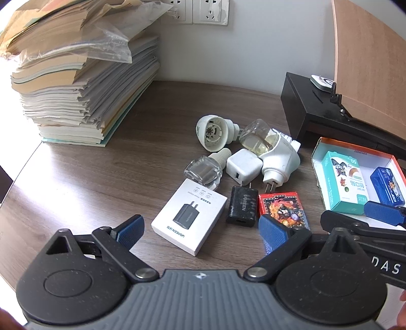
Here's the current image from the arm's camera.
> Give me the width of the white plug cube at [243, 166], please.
48 mm
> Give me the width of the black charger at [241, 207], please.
35 mm
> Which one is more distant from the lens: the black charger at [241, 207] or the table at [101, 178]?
The table
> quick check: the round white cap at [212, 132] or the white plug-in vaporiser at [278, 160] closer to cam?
The white plug-in vaporiser
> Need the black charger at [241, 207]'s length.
49 mm
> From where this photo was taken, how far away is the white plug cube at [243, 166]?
252 mm
